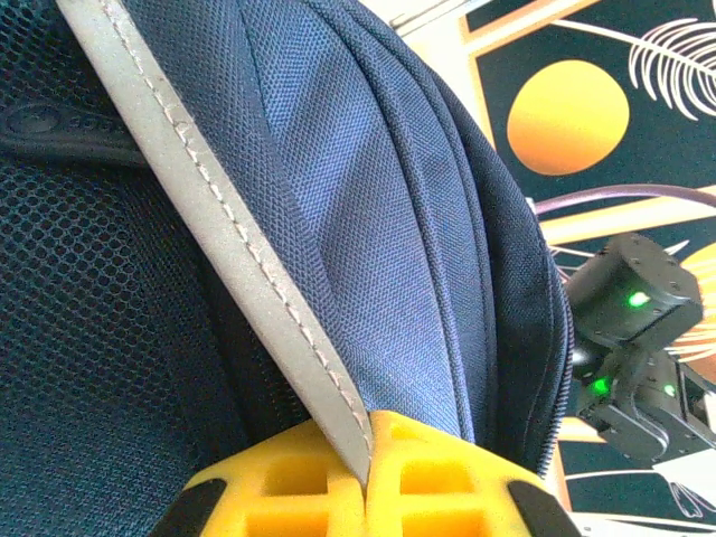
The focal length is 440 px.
What's the spatial distance between the point at (337, 101) and the point at (606, 303), in meters?
Answer:
0.255 m
Camera distance of the point at (337, 101), in meters?
Answer:
0.101 m
If I'm looking through this camera, how far away is the point at (671, 227), in meters?
Answer:
0.655 m
Say the depth of the point at (398, 169). Report lengths in meters.
Answer:
0.109 m
Report the point-to-point distance between the point at (705, 407) and the point at (550, 173). Report lengths in meters.
Answer:
0.492 m
